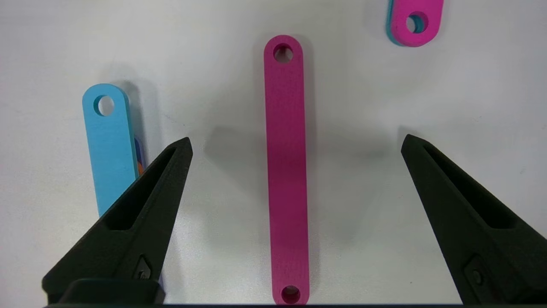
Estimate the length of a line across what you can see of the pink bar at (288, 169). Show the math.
Actual span ≈ 1.8 cm
Opposite edges: (267, 170), (306, 169)
Apparent span = √((306 - 267)² + (170 - 169)²) = 39 px
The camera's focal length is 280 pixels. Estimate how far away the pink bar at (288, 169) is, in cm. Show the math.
Distance from the camera = focal length · actual span / apparent span = 280 · 1.8 / 39 = 12.9 cm
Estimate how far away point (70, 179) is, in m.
0.138
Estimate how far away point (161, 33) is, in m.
0.133
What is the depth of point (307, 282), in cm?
13.0
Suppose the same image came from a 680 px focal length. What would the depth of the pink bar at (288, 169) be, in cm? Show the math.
Distance from the camera = focal length · actual span / apparent span = 680 · 1.8 / 39 = 31.4 cm
